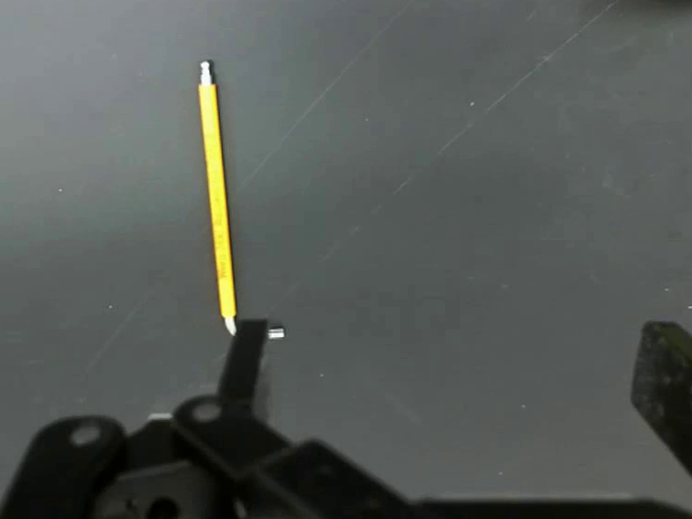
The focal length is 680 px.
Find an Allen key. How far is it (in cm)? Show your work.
Location: (215, 197)
Endpoints: (204, 60), (230, 333)
Apparent span = sqrt((230 - 204)^2 + (333 - 60)^2) = 274 px
True span: about 15.5 cm
Distance = focal length * true span / apparent span = 680 * 15.5 / 274 = 38.5 cm
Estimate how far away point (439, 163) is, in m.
0.363
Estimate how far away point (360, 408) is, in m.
0.434
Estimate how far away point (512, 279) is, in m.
0.396
